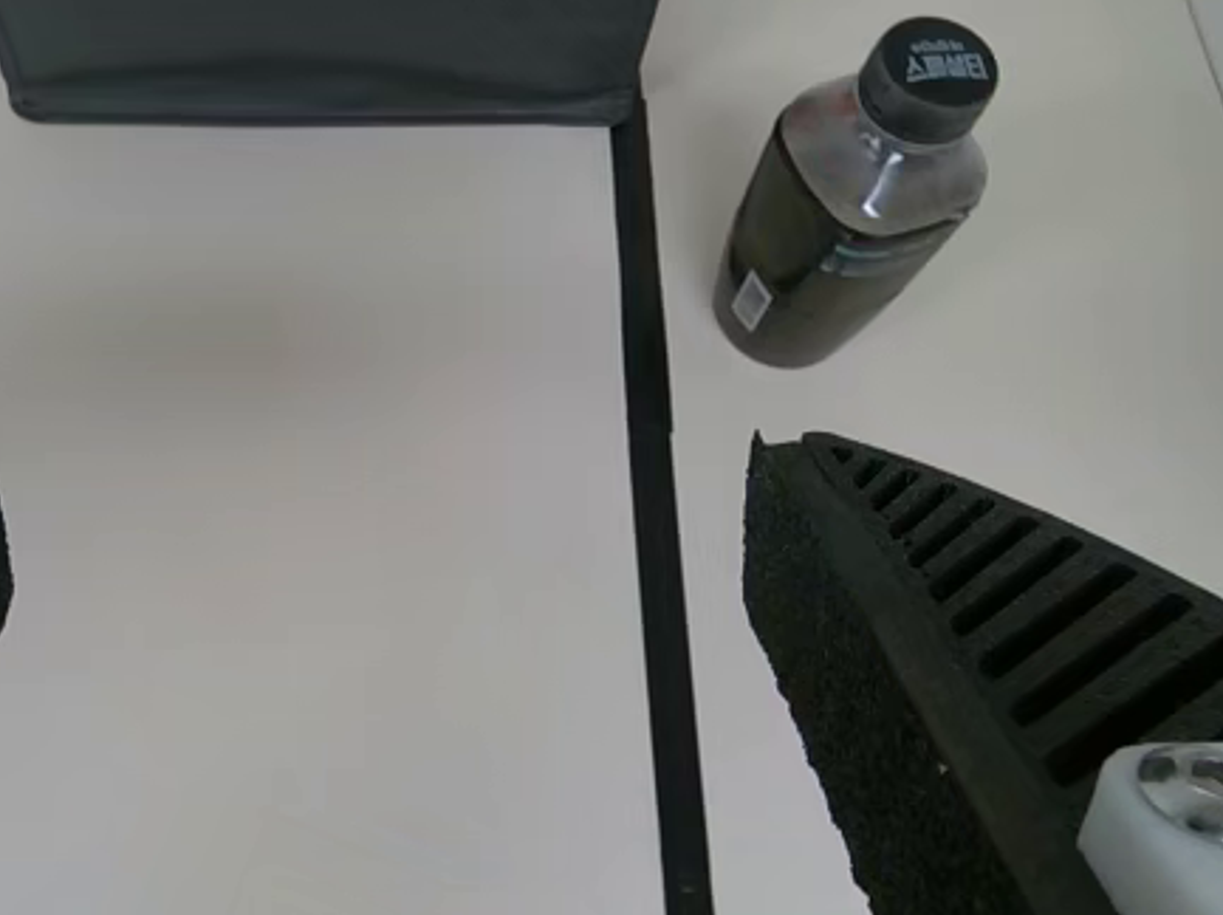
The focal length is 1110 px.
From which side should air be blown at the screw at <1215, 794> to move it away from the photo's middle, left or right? left
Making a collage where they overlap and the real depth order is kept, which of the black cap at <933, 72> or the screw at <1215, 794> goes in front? the screw
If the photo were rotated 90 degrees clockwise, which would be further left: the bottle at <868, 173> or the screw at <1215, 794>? the screw
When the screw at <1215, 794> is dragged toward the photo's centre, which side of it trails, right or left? right
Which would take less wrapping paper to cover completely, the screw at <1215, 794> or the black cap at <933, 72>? the screw
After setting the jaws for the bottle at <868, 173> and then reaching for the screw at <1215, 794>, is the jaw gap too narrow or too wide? too wide
